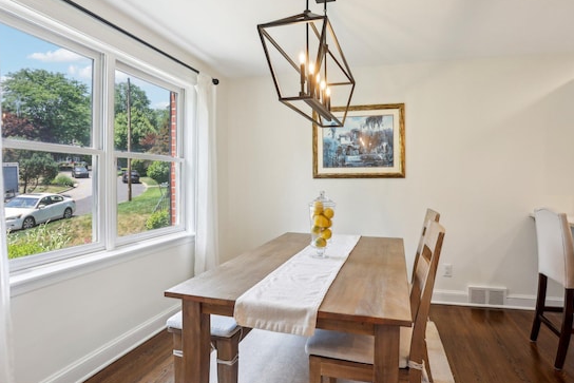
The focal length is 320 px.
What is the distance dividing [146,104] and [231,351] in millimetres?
2129

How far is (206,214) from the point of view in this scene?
3.11 metres

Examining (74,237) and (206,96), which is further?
(206,96)

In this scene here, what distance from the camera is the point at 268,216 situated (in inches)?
143

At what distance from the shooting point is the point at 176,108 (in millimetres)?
3092

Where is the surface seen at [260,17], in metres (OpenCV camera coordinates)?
(-0.19, -1.28, 2.31)

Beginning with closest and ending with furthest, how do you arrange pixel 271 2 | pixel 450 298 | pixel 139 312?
1. pixel 271 2
2. pixel 139 312
3. pixel 450 298

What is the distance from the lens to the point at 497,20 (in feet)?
7.30

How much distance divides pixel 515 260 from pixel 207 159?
10.2ft

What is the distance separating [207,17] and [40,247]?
73.3 inches

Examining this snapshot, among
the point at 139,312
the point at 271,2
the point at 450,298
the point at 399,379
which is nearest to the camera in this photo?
the point at 399,379

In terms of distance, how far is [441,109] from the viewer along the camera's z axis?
305 centimetres

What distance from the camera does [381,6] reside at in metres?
2.09

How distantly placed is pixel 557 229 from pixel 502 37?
160 centimetres

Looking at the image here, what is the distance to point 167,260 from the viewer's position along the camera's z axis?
9.17 feet

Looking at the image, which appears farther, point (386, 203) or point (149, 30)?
point (386, 203)

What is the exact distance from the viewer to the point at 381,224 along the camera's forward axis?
3242mm

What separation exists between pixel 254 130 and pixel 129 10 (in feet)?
5.58

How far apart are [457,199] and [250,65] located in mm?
2519

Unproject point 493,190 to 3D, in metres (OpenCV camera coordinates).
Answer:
(2.00, -0.01, 2.95)

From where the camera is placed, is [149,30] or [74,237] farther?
[149,30]

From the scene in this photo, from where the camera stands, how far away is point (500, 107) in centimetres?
290

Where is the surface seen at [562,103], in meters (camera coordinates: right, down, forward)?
(2.56, -0.81, 2.76)
